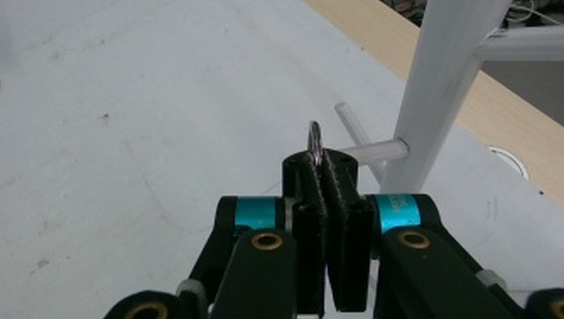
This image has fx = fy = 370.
distance from camera to the short peg at x=372, y=151? Report lengths in m. 0.138 m.
Looking at this photo, what's the depth of the pole at x=448, y=59? Report lengths in m. 0.105 m.
Range to the surface at x=527, y=186? Report lengths in m. 0.272 m.
What distance is the surface at x=90, y=235 from the camera at? Report lengths in m. 0.293 m.
Please report the distance between the lens and the surface at x=384, y=220. Report lengths in m. 0.085 m.
which one closer to camera, the surface at x=291, y=269 or the surface at x=186, y=264? The surface at x=291, y=269.
